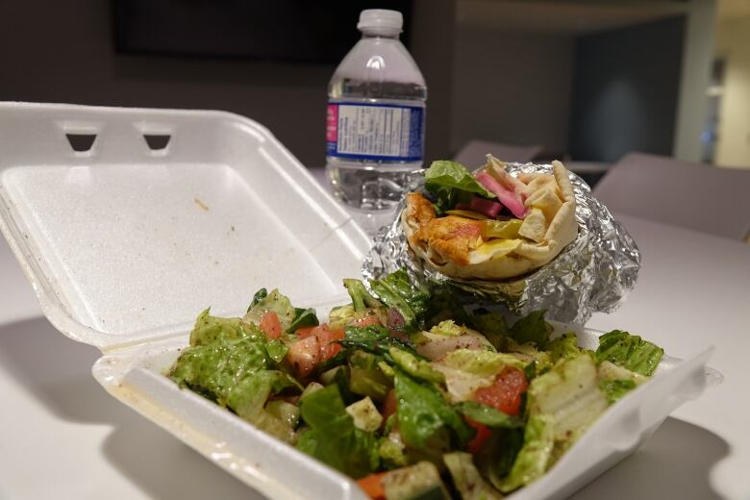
Exceeds 16 cm in width: the pita bread? Return a boolean.
False
Measure longest side of the white bottle cap seen at (381, 21).
2.8 cm.
What's the actual width across the diced tomato seen at (504, 391)?
1.7 cm.
What's the camera depth reading for the pita bread?
42.8 cm.
